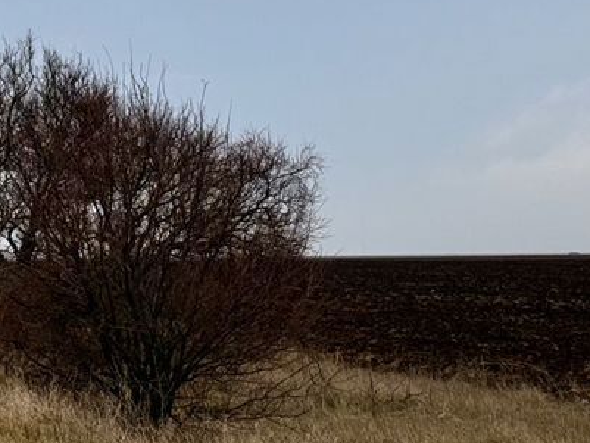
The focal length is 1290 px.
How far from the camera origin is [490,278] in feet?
249

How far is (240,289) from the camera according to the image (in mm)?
16465

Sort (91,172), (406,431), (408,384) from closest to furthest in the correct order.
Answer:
(91,172)
(406,431)
(408,384)

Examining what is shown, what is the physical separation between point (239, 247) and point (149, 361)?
1.86 meters

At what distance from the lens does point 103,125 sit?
53.1ft

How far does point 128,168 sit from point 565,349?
70.5 feet

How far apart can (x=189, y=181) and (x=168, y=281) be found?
1.29 metres

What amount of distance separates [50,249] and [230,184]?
242 cm

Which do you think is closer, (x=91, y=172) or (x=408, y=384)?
(x=91, y=172)

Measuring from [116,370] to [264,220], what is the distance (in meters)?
2.72

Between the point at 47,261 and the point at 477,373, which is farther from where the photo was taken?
the point at 477,373

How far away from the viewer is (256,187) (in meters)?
16.8

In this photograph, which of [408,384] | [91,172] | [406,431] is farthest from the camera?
[408,384]

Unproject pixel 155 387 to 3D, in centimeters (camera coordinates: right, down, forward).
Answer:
(-178, 210, 1681)

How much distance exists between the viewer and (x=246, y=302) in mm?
16526

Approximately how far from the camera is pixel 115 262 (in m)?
16.4

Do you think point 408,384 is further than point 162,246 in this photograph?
Yes

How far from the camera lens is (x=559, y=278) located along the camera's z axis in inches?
2873

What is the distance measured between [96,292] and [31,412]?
3.49 m

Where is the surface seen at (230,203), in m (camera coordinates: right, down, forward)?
(-0.82, -0.23, 16.46)

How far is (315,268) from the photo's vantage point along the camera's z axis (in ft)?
58.5

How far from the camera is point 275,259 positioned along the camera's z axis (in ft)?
55.1

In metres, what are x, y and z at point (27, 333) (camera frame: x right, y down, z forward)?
(-3.71, 1.53, 18.23)
